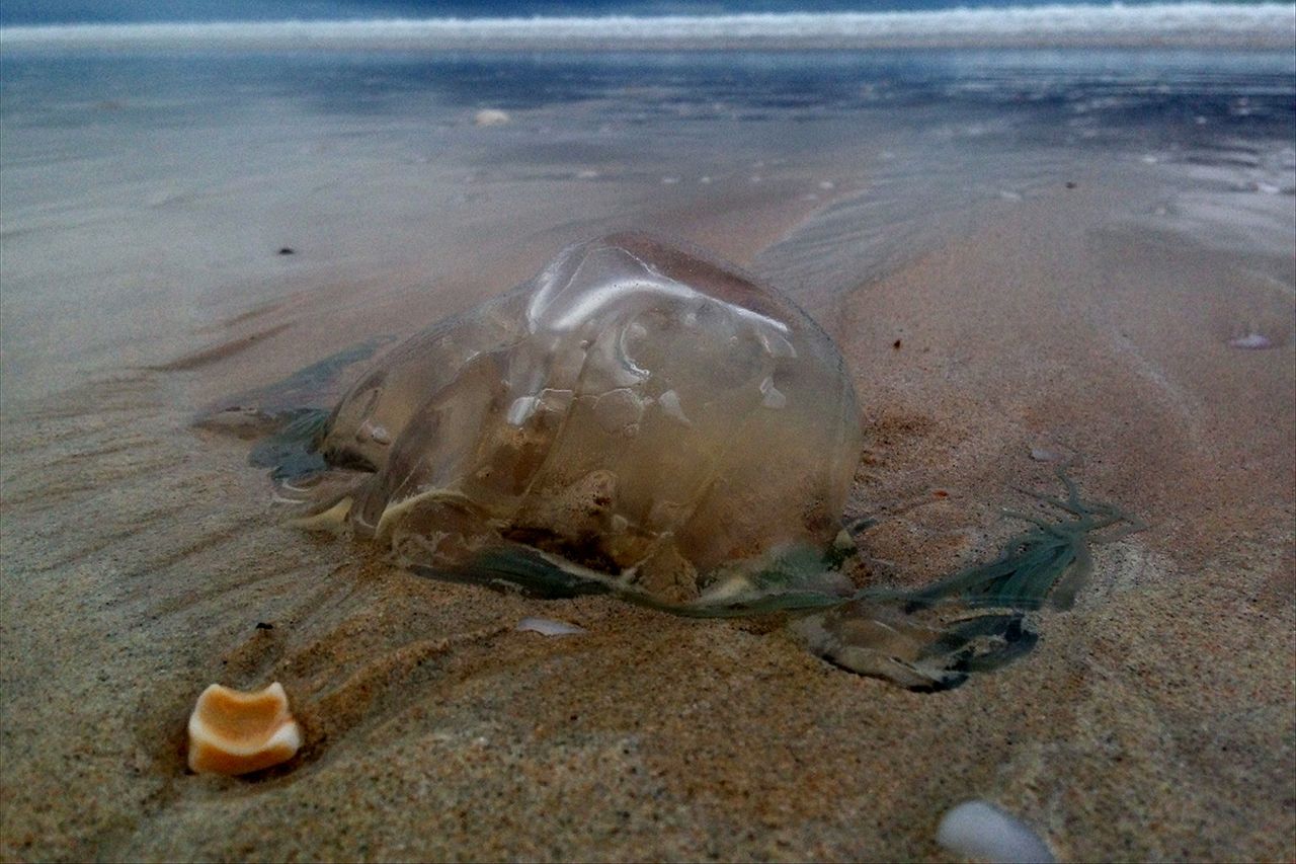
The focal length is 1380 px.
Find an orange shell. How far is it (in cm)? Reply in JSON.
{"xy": [241, 730], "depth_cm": 29.2}
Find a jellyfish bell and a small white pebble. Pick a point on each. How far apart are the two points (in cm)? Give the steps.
Jellyfish bell: at (606, 436), depth ≈ 34.4 cm
Small white pebble: at (989, 835), depth ≈ 27.1 cm
Difference in the image plane ≈ 11.0 cm
Depth difference = 34.4 - 27.1 = 7.3 cm
Distance = √(difference in the image plane² + depth difference²) = √(11.0² + 7.3²) = 13.2 cm
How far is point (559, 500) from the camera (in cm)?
34.8
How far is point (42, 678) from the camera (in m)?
0.313
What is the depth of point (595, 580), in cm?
34.9
